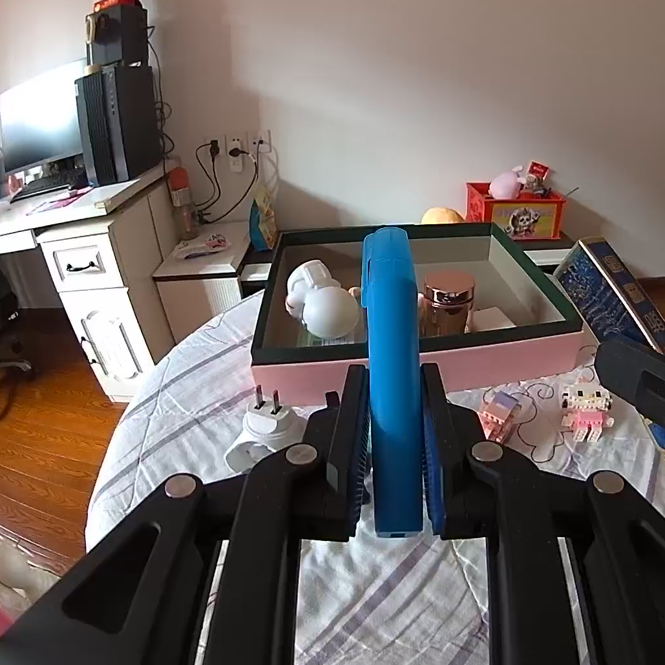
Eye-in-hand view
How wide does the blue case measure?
0.013 metres
